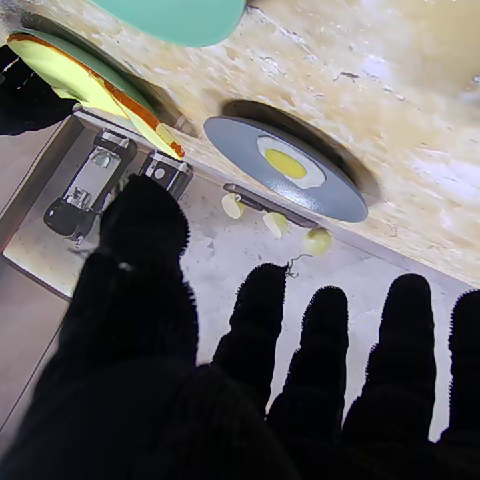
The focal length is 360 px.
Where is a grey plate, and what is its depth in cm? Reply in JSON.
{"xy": [329, 205], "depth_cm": 40.5}
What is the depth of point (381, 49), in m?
0.17
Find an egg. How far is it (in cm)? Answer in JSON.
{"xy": [308, 179], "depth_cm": 37.1}
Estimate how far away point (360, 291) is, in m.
0.57
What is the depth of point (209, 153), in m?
0.55
